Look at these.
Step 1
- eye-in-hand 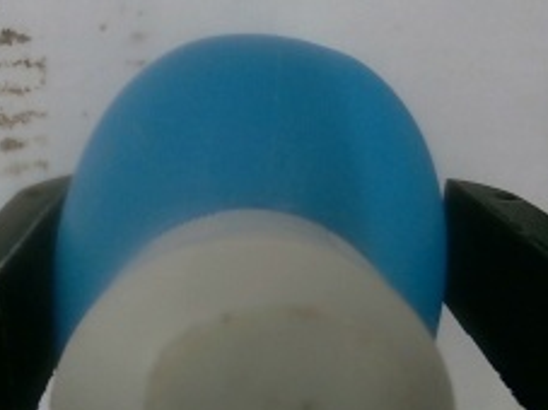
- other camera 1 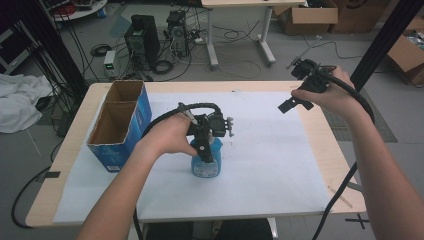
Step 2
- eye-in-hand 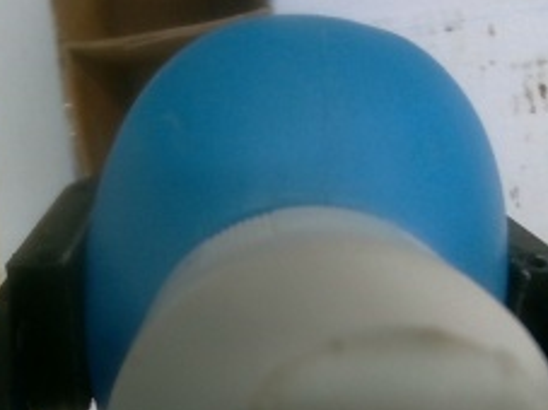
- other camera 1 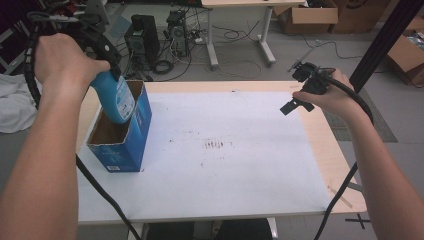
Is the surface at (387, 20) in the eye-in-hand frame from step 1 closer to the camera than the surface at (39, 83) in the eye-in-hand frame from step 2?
yes
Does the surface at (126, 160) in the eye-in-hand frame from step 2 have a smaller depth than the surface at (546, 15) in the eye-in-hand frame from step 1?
yes
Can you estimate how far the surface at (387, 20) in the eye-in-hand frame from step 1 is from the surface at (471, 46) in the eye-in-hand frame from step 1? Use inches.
1.4 in
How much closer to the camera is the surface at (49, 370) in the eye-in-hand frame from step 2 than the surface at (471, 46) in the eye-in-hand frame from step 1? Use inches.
5.4 in
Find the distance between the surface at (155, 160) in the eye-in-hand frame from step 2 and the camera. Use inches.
3.3 in
